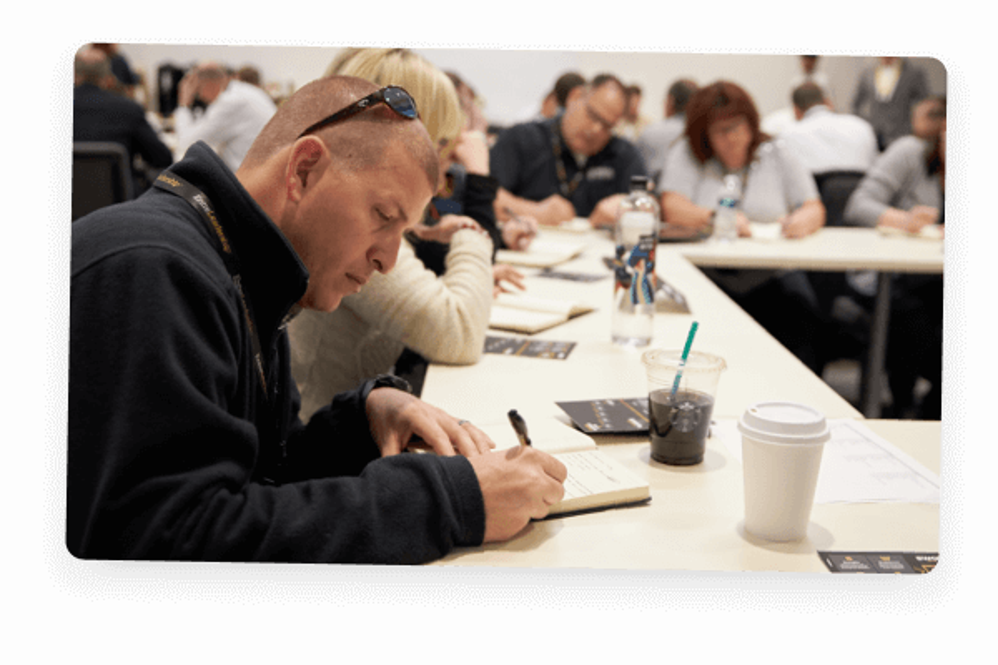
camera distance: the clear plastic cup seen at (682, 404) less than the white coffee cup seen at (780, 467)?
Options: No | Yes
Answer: No
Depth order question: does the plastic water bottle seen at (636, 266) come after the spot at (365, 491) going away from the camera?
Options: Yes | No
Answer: Yes
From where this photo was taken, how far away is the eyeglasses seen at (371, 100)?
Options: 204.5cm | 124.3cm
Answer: 124.3cm
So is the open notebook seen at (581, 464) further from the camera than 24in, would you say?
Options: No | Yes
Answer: Yes
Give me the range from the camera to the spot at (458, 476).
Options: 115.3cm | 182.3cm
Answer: 115.3cm
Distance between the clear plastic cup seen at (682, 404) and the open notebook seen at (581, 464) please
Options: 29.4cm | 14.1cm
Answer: 14.1cm
